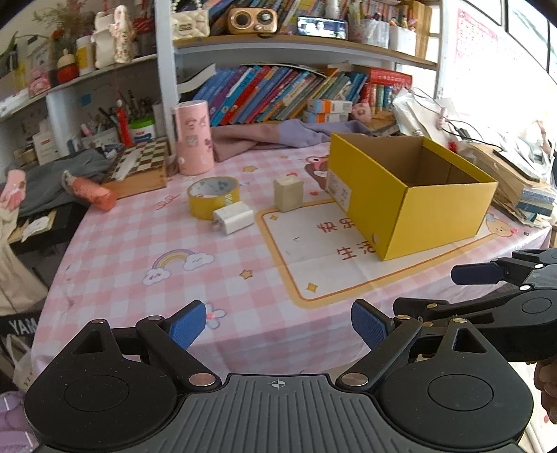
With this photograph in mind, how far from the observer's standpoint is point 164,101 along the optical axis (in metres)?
0.571

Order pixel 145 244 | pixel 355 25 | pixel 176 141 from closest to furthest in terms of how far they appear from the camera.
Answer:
pixel 145 244
pixel 176 141
pixel 355 25

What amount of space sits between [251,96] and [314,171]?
35.9 cm

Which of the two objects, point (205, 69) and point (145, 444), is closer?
point (145, 444)

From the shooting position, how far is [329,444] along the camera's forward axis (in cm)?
3.9

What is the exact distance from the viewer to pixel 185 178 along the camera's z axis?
1.792 feet

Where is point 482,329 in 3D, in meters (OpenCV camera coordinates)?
(0.091, 0.040, 0.086)

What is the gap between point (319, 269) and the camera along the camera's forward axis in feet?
1.101

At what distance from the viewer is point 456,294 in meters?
0.362

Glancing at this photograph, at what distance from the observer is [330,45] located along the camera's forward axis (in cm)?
63.3

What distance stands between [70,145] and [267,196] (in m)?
0.737

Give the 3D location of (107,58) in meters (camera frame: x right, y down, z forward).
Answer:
(-0.422, -0.445, 0.409)

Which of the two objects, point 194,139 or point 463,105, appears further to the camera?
point 463,105

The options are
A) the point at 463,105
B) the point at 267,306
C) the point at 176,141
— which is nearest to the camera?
the point at 267,306

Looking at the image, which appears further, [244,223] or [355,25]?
[355,25]

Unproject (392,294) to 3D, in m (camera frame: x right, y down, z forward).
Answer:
(0.140, 0.068, 0.299)

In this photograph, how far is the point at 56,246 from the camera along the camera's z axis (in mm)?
407

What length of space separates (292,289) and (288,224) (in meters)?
0.132

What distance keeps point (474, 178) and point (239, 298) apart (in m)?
0.447

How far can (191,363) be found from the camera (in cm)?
6.6

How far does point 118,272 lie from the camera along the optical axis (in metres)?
0.320

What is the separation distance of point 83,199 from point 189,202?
10.40 inches

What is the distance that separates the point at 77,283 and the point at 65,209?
9.93 inches
